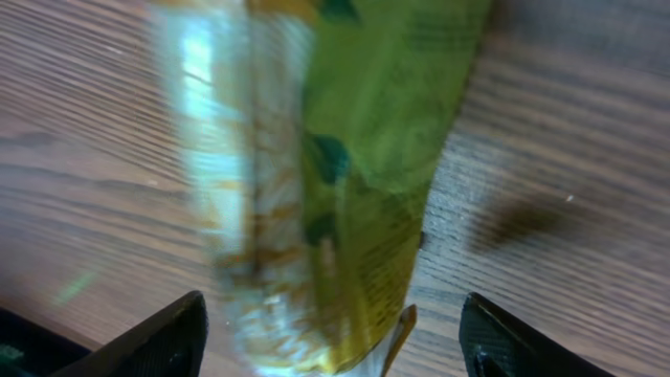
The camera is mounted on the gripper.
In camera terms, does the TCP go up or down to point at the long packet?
Up
